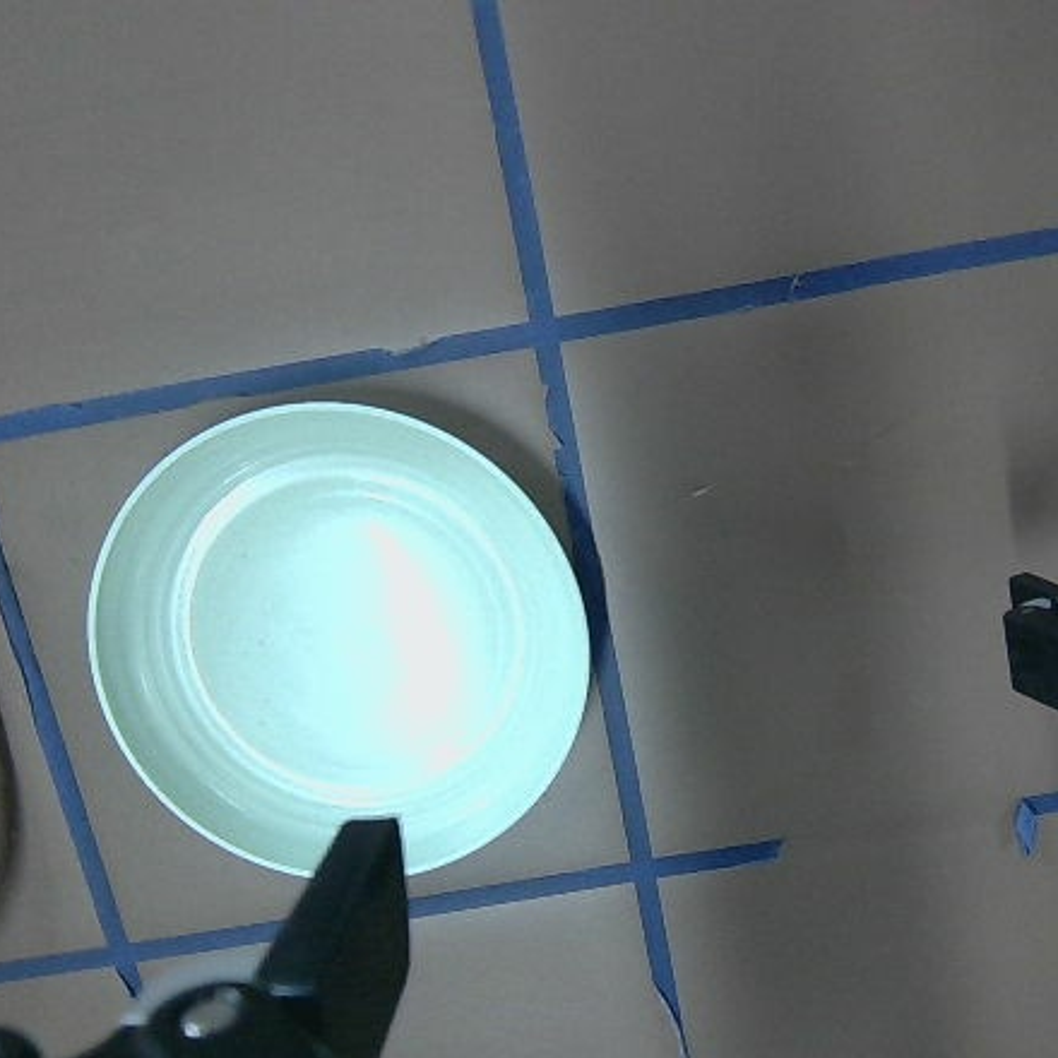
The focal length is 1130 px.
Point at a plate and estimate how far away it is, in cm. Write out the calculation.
Pixel: (340, 636)
Opposite edges: (87, 639), (590, 639)
Size in the image = 590 − 87 = 503 px
Actual size ≈ 19.8 cm
Distance = focal length × actual size ÷ size in the image = 1130 × 19.8 ÷ 503 = 44.5 cm
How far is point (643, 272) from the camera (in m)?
0.434
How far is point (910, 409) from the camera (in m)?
0.449
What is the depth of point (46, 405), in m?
0.442
